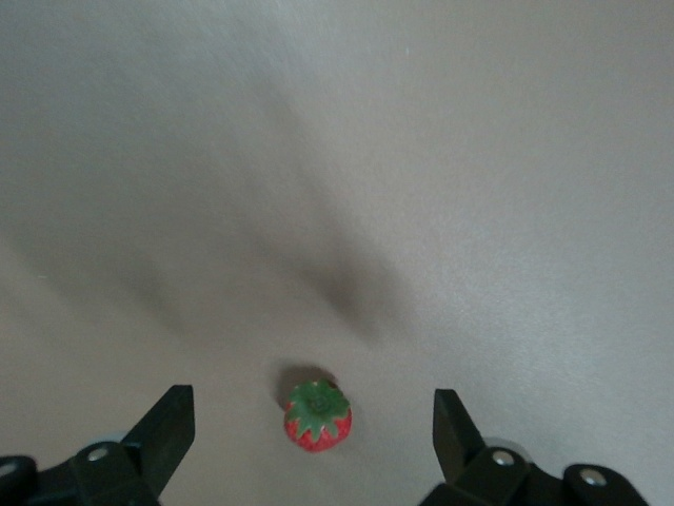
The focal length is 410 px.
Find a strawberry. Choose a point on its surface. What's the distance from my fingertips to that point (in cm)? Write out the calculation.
Where the fingertips would meet: at (314, 412), depth ≈ 16.4 cm
Strawberry: at (317, 410), depth ≈ 19.3 cm
Forward = object depth - fingertip depth = 19.3 - 16.4 = 2.9 cm
Right of the fingertips ≈ 0.0 cm
Down from the fingertips ≈ 1.0 cm
Straight-line distance = √(forward² + right² + down²) = √(2.9² + 0.0² + 1.0²) = 3.1 cm
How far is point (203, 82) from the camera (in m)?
0.182
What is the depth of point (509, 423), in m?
0.207
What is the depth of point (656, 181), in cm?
18.3
